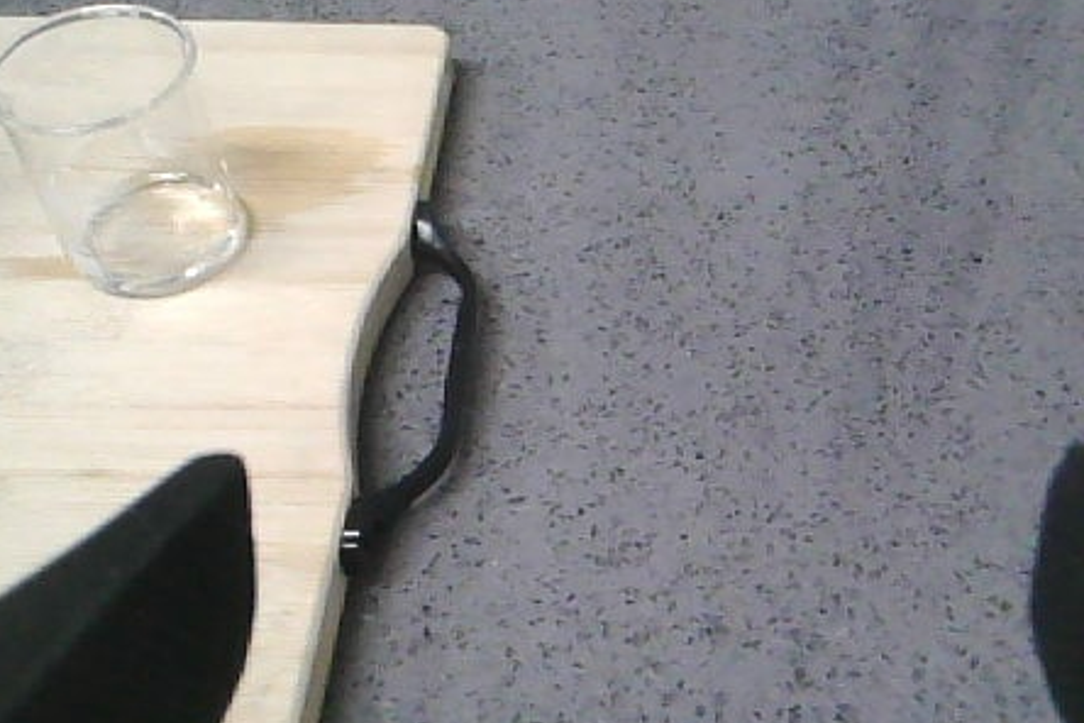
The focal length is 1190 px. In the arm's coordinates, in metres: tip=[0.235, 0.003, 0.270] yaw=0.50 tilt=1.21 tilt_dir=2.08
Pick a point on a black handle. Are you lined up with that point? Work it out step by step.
Black handle: at (377, 509)
Spot straight below the gripper: below the picture
Offset right in the picture ≈ -0.071 m
Offset up in the picture ≈ 0.096 m
Picture right, in the arm's axes = (cos(yaw), sin(yaw)) = (cos(0.50), sin(0.50)) = (0.878, 0.479)
Picture up, in the arm's axes = (-sin(yaw), cos(yaw)) = (-0.479, 0.878)
Move = offset right × picture right + offset up × picture up = -0.071 × (0.878, 0.479) + 0.096 × (-0.479, 0.878) = (-0.108, 0.050) m
New position = tip + move = (0.235, 0.003) + (-0.108, 0.050) = (0.127, 0.053) m
Length of the move = √((-0.108)² + 0.050²) = 0.119 m
Lined up (within 0.02 m)? 0.119 ≥ 0.02, so no
